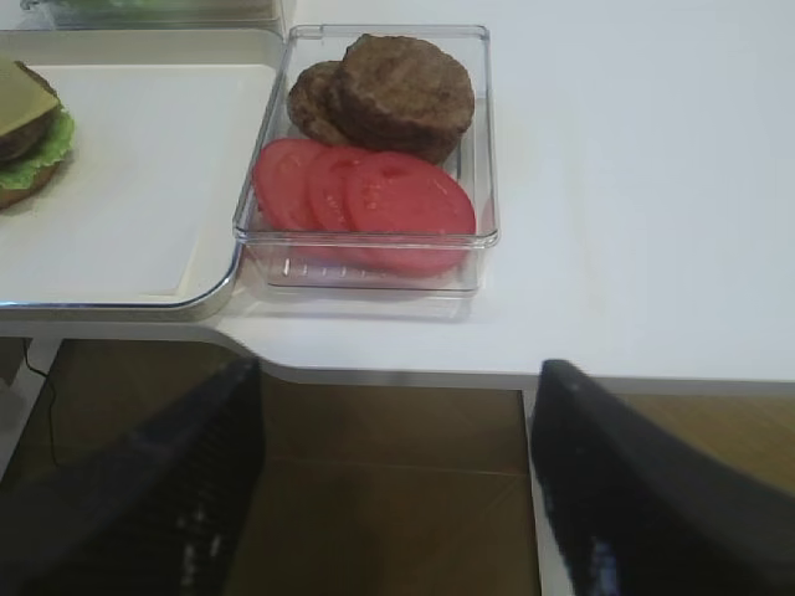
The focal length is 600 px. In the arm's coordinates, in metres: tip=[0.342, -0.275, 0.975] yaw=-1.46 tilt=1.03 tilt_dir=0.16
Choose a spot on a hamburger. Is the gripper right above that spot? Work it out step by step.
Hamburger: pixel (37, 129)
Going straight down, the gripper lands at: (429, 575)
Gap right in the picture ≈ -0.231 m
Gap up in the picture ≈ 0.245 m
Picture right, in the arm's axes = (cos(yaw), sin(yaw)) = (cos(-1.46), sin(-1.46)) = (0.111, -0.994)
Picture up, in the arm's axes = (-sin(yaw), cos(yaw)) = (0.994, 0.111)
Move = gap right × picture right + gap up × picture up = -0.231 × (0.111, -0.994) + 0.245 × (0.994, 0.111) = (0.218, 0.257) m
New position = tip + move = (0.342, -0.275) + (0.218, 0.257) = (0.560, -0.018) m
Distance to move = √(0.218² + 0.257²) = 0.337 m
Lined up (within 0.02 m)? 0.337 ≥ 0.02, so no
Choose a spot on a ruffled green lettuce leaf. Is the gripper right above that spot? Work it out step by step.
Ruffled green lettuce leaf: pixel (18, 174)
Going straight down, the gripper lands at: (429, 575)
Gap right in the picture ≈ -0.240 m
Gap up in the picture ≈ 0.219 m
Picture right, in the arm's axes = (cos(yaw), sin(yaw)) = (cos(-1.46), sin(-1.46)) = (0.111, -0.994)
Picture up, in the arm's axes = (-sin(yaw), cos(yaw)) = (0.994, 0.111)
Move = gap right × picture right + gap up × picture up = -0.240 × (0.111, -0.994) + 0.219 × (0.994, 0.111) = (0.191, 0.263) m
New position = tip + move = (0.342, -0.275) + (0.191, 0.263) = (0.533, -0.012) m
Distance to move = √(0.191² + 0.263²) = 0.325 m
Lined up (within 0.02 m)? 0.325 ≥ 0.02, so no
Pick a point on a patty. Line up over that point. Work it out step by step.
Patty: pixel (307, 108)
Going straight down, the gripper lands at: (429, 575)
Gap right in the picture ≈ -0.066 m
Gap up in the picture ≈ 0.255 m
Picture right, in the arm's axes = (cos(yaw), sin(yaw)) = (cos(-1.46), sin(-1.46)) = (0.111, -0.994)
Picture up, in the arm's axes = (-sin(yaw), cos(yaw)) = (0.994, 0.111)
Move = gap right × picture right + gap up × picture up = -0.066 × (0.111, -0.994) + 0.255 × (0.994, 0.111) = (0.246, 0.094) m
New position = tip + move = (0.342, -0.275) + (0.246, 0.094) = (0.588, -0.181) m
Distance to move = √(0.246² + 0.094²) = 0.263 m
Already lined up (within 0.02 m)? 0.263 ≥ 0.02, so no
